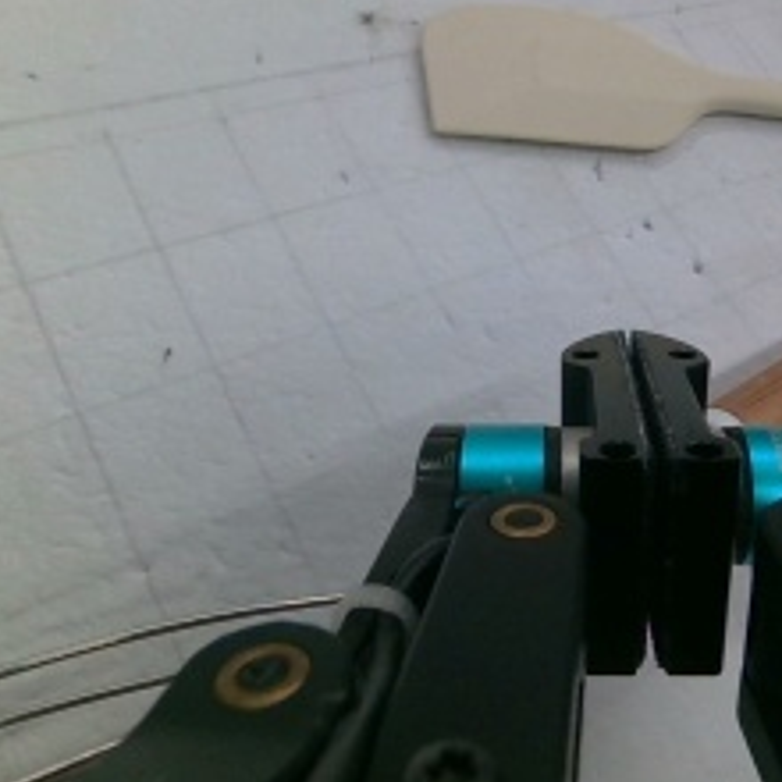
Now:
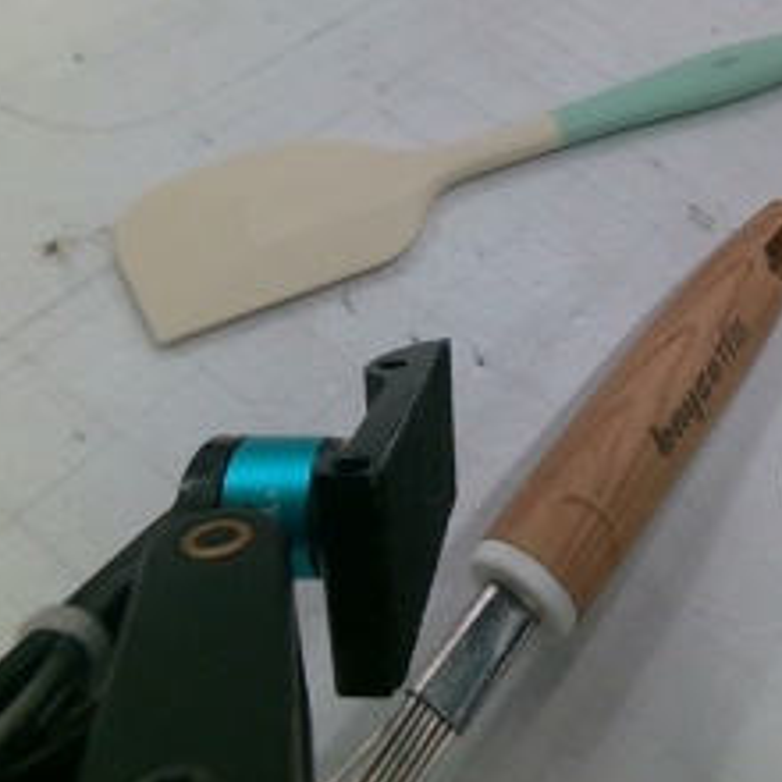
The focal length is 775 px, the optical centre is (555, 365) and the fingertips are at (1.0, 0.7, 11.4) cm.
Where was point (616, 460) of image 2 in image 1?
out of view
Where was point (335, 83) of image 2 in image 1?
out of view
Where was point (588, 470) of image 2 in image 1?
out of view
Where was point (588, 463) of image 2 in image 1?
out of view
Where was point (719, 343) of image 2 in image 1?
out of view
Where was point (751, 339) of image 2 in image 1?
out of view
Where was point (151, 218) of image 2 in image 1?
[459, 28]
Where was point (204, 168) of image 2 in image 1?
[515, 8]
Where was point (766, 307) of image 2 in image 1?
out of view
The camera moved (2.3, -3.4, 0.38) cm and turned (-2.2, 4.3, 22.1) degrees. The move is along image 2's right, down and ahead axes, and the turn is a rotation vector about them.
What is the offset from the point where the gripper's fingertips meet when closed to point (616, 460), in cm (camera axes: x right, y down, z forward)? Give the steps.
In image 1: out of view, so can't triangulate
Depth by eye ≈ 13.3 cm
Right of the camera = (x - centre x) * depth / focal length = (616 - 555) * 13.3 / 775 = 1.0 cm
Down from the camera = (y - centre y) * depth / focal length = (460 - 365) * 13.3 / 775 = 1.6 cm
Offset = (right, down, depth) - fingertips = (1.0, 1.6, 13.3) - (1.0, 0.7, 11.4) = (0.0, 0.9, 1.9) cm
Would the fingertips close on that exact spot? no
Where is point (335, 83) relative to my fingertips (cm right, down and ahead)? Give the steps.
In image 1: out of view, so can't triangulate
Depth by eye ≈ 19.6 cm
Right of the camera = (x - centre x) * depth / focal length = (335 - 555) * 19.6 / 775 = -5.6 cm
Down from the camera = (y - centre y) * depth / focal length = (83 - 365) * 19.6 / 775 = -7.1 cm
Offset = (right, down, depth) - fingertips = (-5.6, -7.1, 19.6) - (1.0, 0.7, 11.4) = (-6.6, -7.8, 8.2) cm
Would the fingertips close on that exact spot? no
